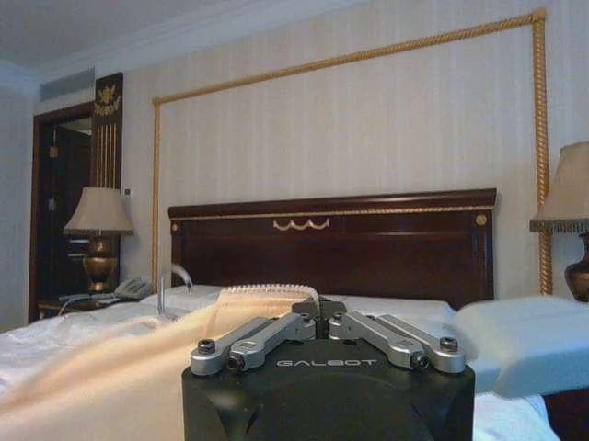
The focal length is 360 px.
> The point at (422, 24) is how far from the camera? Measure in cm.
185.5 cm.
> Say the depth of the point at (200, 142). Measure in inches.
96.5 in.
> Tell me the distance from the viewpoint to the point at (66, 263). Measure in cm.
334.1 cm.
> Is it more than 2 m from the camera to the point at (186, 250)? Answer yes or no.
Yes.
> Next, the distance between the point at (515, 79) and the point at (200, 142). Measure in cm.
184.7 cm.
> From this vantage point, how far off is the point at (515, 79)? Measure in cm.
166.7 cm.
